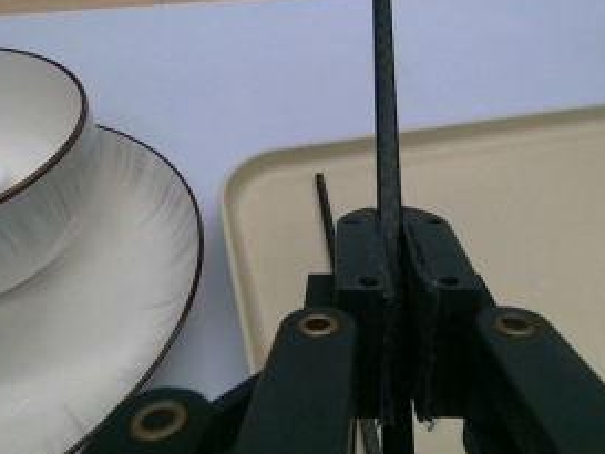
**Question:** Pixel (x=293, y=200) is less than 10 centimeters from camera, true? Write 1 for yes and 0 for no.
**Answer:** 0

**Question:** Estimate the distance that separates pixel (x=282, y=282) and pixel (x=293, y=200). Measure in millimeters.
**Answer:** About 50 millimeters.

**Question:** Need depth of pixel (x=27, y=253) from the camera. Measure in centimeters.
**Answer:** About 16.9 centimeters.

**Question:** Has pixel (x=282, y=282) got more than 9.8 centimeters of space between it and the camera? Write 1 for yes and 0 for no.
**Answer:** 1

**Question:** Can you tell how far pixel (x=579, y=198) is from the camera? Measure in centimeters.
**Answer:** About 25.2 centimeters.

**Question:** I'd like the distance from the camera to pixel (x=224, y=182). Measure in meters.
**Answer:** About 0.240 meters.

